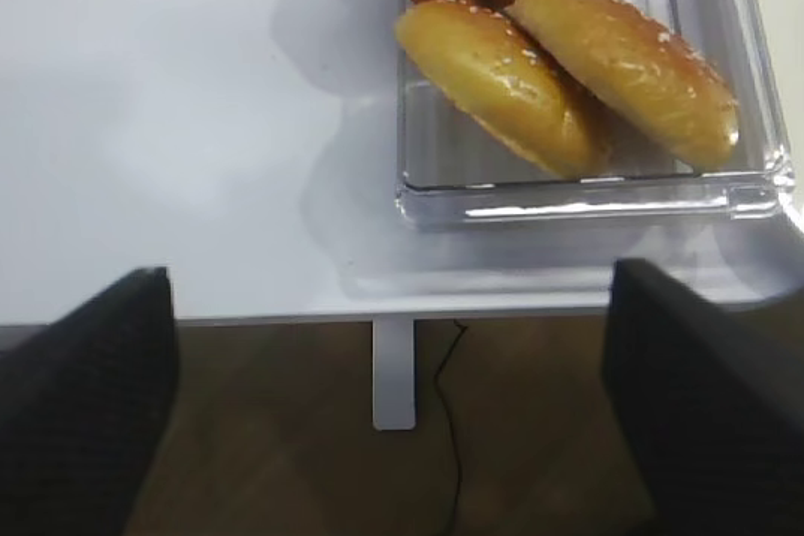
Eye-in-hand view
[request] What is the true length of the bun @ (466, 47), not its size in pixels? In centimetres, please. Leave out the unit.
[reply] 8.5
[request] Please tell me the depth of the bun @ (466, 47) as seen from the camera. In centimetres, please. Leave out the unit.
[reply] 23.9
